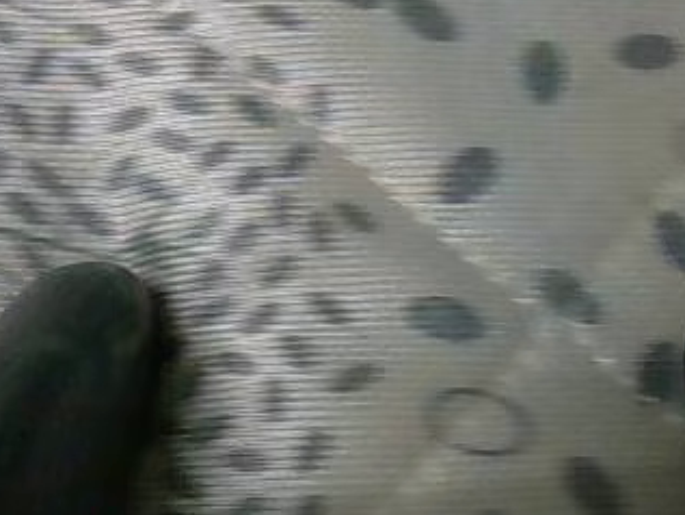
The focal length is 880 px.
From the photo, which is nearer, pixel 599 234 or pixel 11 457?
pixel 11 457

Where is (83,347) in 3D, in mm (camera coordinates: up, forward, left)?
(-8, 80, 23)

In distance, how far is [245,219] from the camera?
10.2cm

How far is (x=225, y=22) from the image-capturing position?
10.9 centimetres

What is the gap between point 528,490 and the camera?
95mm

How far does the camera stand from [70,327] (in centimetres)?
8.1

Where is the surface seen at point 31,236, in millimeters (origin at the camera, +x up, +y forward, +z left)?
(2, 102, 36)

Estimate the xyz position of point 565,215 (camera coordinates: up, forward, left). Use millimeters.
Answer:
(5, 104, -27)

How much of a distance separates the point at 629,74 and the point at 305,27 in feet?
0.136

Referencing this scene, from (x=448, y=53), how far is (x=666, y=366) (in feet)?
0.151

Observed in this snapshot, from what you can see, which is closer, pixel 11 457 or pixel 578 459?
pixel 11 457

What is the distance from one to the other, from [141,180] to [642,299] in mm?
60

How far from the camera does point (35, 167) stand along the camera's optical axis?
0.342ft

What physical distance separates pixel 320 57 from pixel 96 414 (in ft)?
0.171

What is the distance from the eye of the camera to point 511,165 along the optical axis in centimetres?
10.5

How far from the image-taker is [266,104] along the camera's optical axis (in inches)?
4.24

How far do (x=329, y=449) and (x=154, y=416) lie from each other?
19mm

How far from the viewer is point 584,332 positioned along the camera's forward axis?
0.101 metres

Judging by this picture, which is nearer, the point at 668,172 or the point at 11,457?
the point at 11,457

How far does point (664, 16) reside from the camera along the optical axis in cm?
11.3
